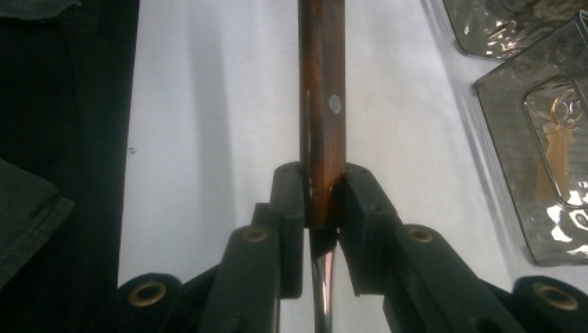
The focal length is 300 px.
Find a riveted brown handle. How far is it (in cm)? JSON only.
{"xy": [323, 176], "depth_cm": 8.1}
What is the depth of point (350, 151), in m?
0.180
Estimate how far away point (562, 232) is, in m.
0.190
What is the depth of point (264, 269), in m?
0.055
